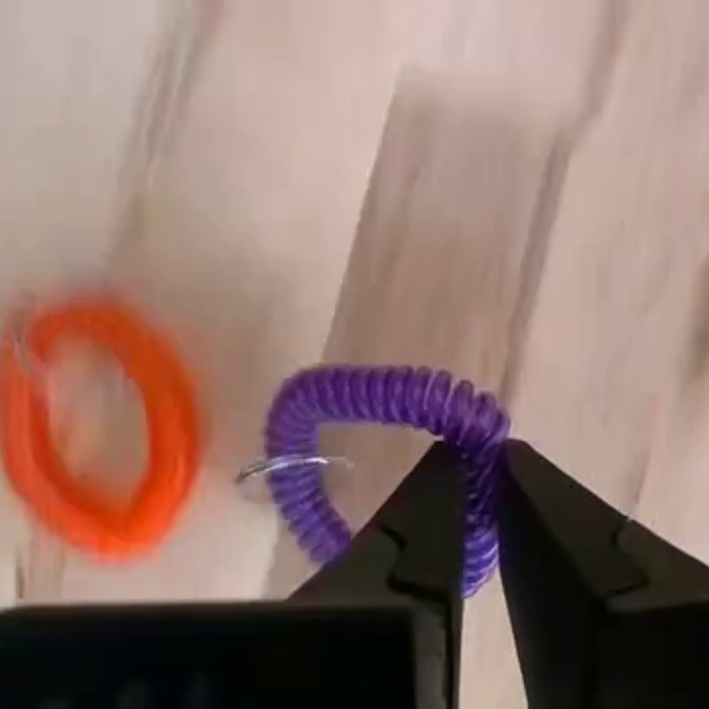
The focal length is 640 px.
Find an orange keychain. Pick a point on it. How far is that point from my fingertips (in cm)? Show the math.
Where the fingertips would meet: pixel (483, 466), depth ≈ 10.9 cm
Orange keychain: pixel (113, 532), depth ≈ 13.7 cm
Forward = object depth - fingertip depth = 13.7 - 10.9 = 2.8 cm
Right of the fingertips ≈ -7.7 cm
Down from the fingertips ≈ 1.9 cm
Straight-line distance = sqrt(forward^2 + right^2 + down^2) = sqrt(2.8^2 + (-7.7)^2 + 1.9^2) = 8.4 cm
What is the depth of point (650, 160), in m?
0.139
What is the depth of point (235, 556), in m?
0.144
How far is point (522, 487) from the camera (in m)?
0.085
